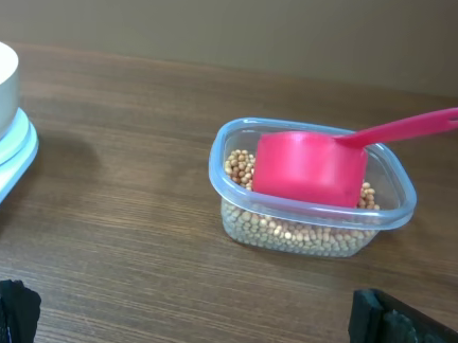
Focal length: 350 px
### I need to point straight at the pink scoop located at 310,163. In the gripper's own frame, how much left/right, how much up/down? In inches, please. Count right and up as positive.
3.2, -0.8

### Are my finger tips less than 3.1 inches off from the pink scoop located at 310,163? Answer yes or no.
No.

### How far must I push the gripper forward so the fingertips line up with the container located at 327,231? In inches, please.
6.0

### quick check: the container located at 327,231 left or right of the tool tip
right

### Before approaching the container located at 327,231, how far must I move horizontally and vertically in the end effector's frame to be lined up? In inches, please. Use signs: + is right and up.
4.0, -3.0

